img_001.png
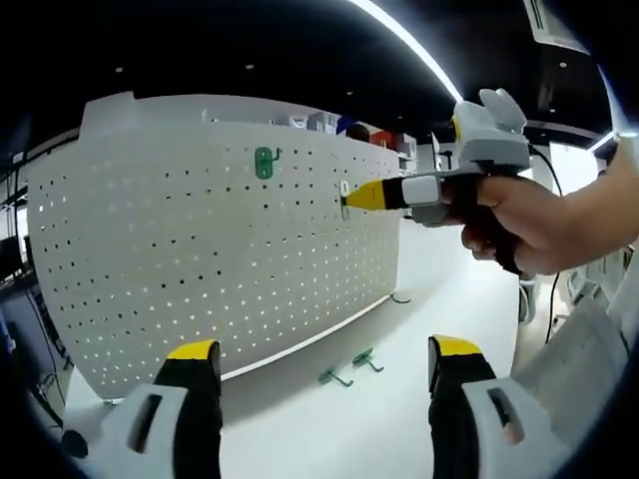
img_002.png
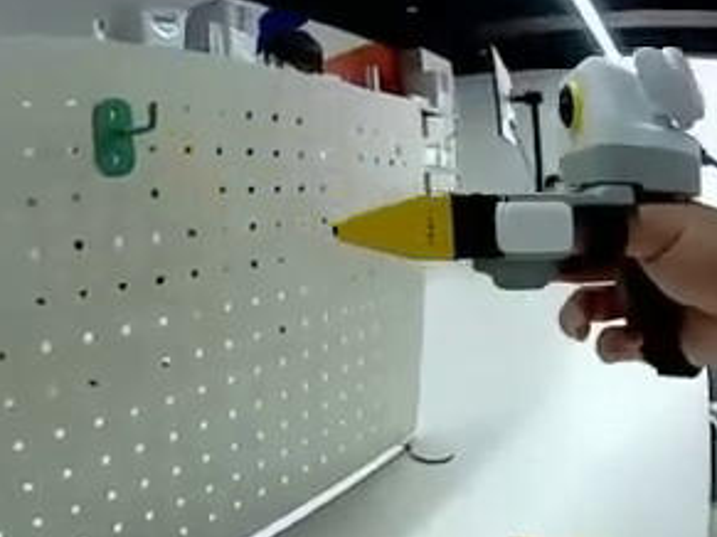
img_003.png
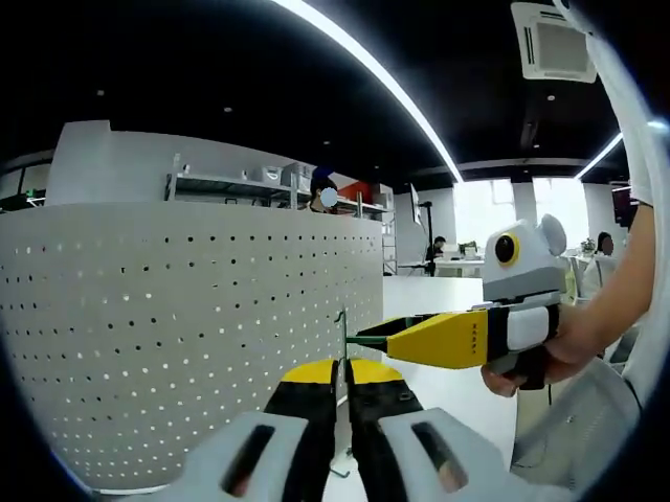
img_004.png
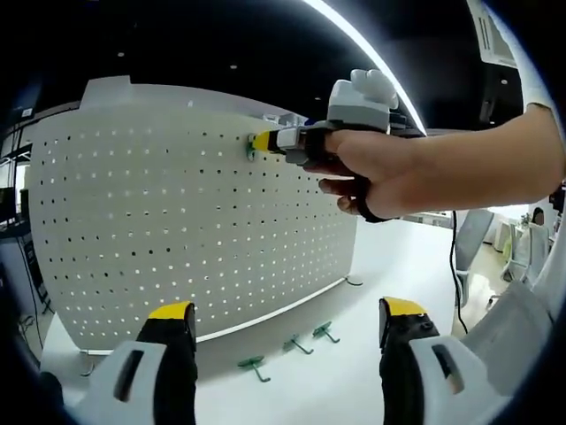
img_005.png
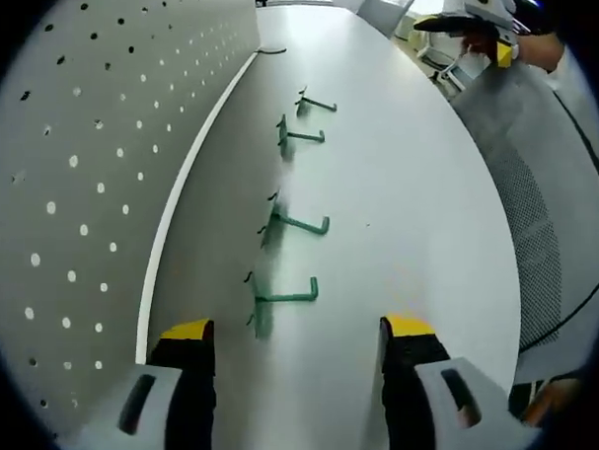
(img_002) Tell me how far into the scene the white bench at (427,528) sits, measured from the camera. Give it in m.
It's roughly 0.414 m from the lens.
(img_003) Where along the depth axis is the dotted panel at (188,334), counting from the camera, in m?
I'd estimate 0.185 m.
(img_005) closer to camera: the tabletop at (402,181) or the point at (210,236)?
the point at (210,236)
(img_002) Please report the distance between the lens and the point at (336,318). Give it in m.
0.438 m.
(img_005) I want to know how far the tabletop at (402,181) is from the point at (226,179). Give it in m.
Best guess: 0.154 m.
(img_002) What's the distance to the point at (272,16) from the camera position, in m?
I'd say 3.744 m.
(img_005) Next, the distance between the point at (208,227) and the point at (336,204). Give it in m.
Somewhere around 0.099 m.
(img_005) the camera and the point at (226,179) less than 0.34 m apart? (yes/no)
yes
